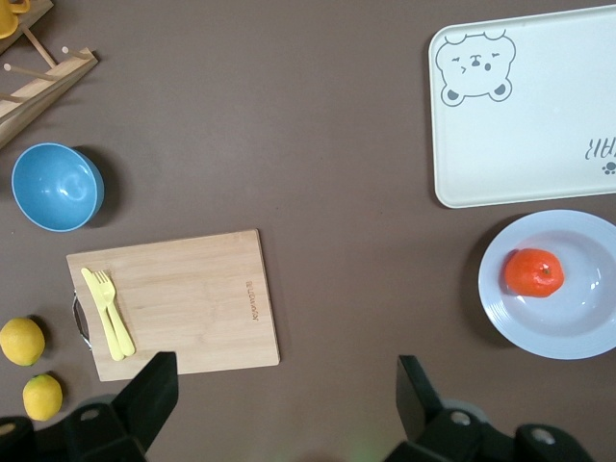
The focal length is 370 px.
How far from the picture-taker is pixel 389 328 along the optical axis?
63.4cm

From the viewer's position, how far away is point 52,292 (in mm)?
649

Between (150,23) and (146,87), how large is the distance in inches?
3.63

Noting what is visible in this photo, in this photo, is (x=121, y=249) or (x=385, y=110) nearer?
(x=385, y=110)

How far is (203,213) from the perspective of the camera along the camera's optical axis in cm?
61.1

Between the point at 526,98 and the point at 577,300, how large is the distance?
337 mm

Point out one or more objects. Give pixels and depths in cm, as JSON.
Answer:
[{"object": "orange", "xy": [534, 272], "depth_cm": 55.4}, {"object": "plate", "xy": [577, 332], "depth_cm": 60.6}]

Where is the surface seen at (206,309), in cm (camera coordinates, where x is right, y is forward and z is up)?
(-17.7, 62.9, -12.6)

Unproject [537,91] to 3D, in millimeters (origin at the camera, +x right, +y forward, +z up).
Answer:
(338, 551, 214)

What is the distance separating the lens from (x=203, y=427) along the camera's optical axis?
68.6cm

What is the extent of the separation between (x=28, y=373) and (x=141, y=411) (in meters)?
0.76

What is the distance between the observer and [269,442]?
0.69 meters

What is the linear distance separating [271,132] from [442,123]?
262mm

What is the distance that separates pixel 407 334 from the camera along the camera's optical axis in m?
0.64

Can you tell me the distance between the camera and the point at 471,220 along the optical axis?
0.60 m

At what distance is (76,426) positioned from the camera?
99 mm
